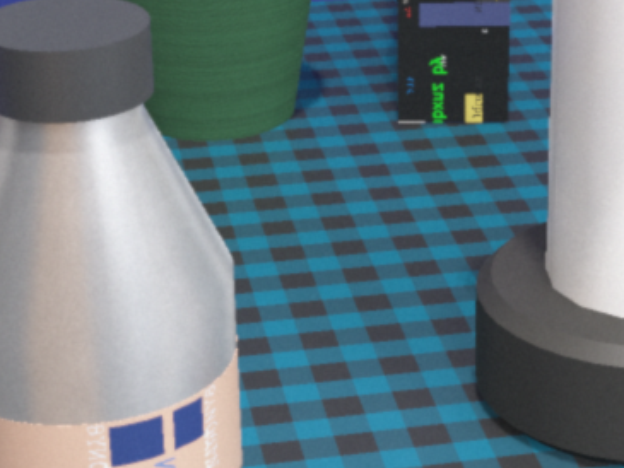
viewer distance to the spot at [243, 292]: 60.6 centimeters
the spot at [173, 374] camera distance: 35.2 centimeters
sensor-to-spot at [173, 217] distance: 35.2 centimeters
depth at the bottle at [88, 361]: 34.4 centimeters
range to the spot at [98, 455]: 35.2 centimeters
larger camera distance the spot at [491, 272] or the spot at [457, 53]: the spot at [457, 53]
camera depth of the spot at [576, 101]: 49.6 centimeters
